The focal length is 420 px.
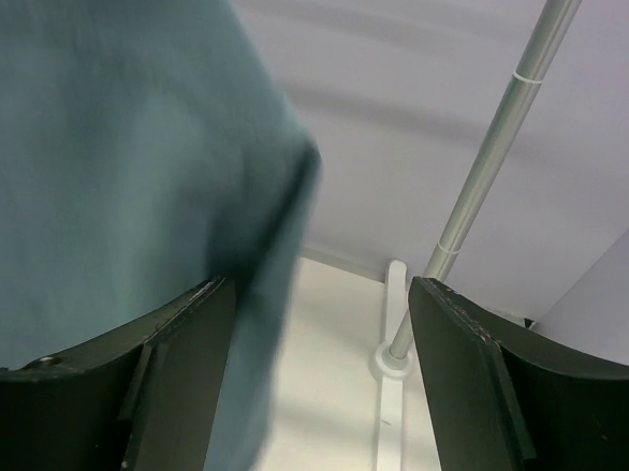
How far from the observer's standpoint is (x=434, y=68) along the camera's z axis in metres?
0.503

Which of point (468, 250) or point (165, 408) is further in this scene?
point (468, 250)

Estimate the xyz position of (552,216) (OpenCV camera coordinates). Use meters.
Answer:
(0.337, -0.027, 0.589)

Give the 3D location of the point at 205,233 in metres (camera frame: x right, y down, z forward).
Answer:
(-0.037, -0.001, 0.143)

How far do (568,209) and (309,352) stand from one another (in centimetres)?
41.2

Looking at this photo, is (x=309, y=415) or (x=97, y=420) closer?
(x=97, y=420)

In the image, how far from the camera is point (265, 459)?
19.37 inches

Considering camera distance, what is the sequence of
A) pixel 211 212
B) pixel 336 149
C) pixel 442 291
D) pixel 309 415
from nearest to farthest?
pixel 442 291 → pixel 211 212 → pixel 309 415 → pixel 336 149

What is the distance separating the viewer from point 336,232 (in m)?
0.710

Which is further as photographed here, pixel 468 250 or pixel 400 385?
pixel 468 250

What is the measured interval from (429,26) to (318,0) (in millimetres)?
134

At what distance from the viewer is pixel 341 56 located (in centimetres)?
52.3

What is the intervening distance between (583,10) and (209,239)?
1.604 ft

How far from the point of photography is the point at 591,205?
1.847ft

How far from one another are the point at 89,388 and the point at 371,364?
57.0cm

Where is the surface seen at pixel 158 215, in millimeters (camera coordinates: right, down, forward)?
(-54, -7, 148)

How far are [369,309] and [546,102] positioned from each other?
37.8cm

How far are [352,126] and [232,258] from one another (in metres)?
0.471

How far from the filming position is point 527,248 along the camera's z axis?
0.634 m

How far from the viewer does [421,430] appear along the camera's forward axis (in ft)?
1.795

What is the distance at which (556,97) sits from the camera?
19.23 inches

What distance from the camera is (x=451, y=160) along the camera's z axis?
574 mm

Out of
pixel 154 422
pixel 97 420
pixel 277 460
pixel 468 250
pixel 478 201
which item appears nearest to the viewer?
pixel 97 420
